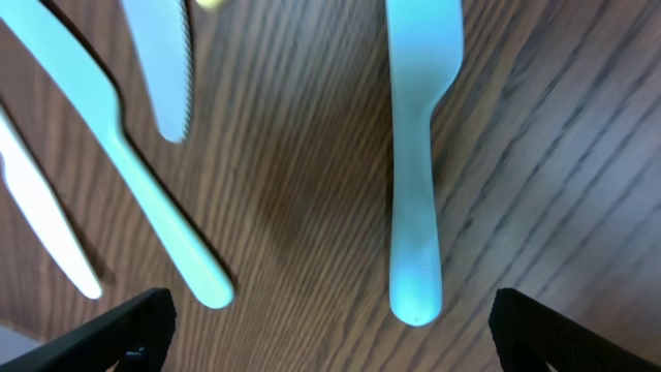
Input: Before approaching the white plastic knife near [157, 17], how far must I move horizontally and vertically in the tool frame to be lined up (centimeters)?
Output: You'd move 6.1 cm to the left and 7.6 cm up.
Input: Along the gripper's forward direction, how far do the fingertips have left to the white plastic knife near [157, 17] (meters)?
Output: 0.061 m or so.
